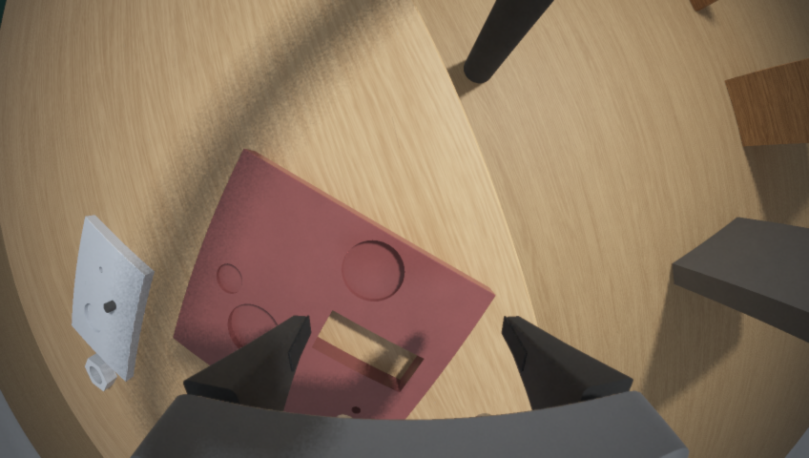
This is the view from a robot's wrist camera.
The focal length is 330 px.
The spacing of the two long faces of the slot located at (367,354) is 3.6 centimeters.
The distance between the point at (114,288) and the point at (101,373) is 12.6 centimeters.
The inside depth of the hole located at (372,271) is 0.6 centimeters.
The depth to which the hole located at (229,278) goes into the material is 0.4 centimeters.
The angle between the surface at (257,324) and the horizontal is 0 degrees.
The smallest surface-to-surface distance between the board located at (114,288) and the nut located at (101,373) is 1.0 centimeters.
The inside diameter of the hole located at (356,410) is 0.8 centimeters.
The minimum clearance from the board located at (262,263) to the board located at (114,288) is 5.0 centimeters.
